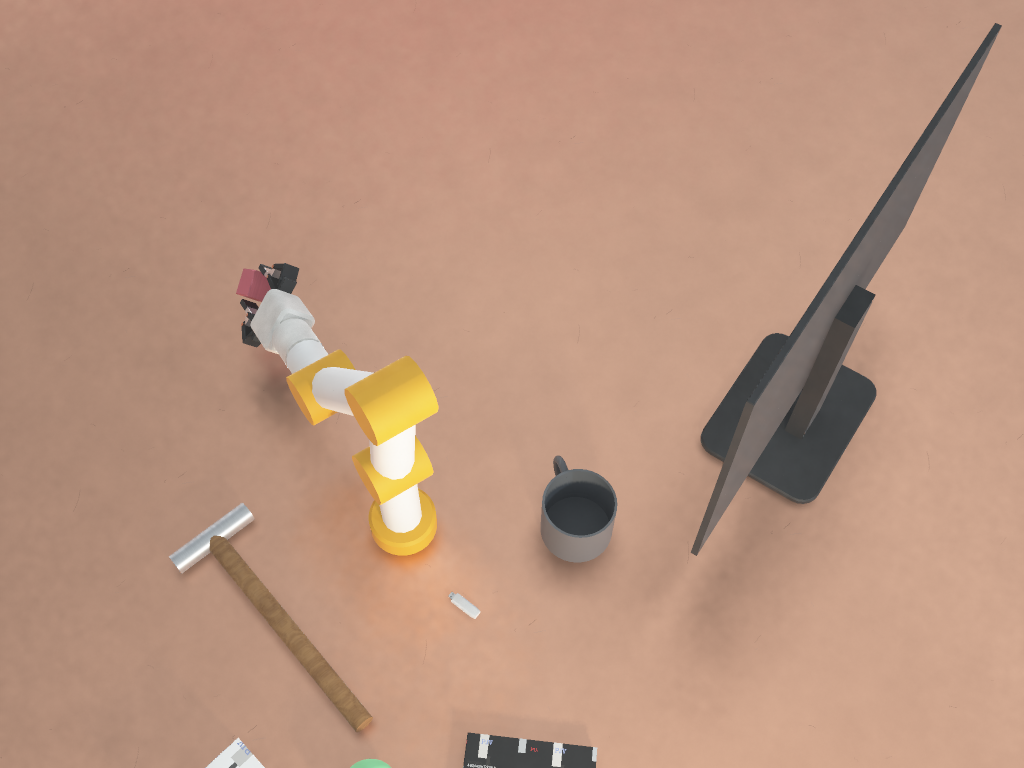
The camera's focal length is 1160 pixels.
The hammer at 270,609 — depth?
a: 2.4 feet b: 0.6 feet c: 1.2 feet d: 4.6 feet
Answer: d
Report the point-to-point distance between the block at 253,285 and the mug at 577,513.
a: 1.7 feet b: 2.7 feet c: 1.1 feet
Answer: a
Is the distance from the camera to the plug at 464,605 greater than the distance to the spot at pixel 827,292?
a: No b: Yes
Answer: b
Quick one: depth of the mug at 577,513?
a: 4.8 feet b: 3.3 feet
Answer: a
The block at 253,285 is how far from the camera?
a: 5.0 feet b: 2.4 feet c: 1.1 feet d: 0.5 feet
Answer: a
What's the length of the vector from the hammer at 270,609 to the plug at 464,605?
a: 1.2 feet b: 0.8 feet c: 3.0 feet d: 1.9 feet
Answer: b
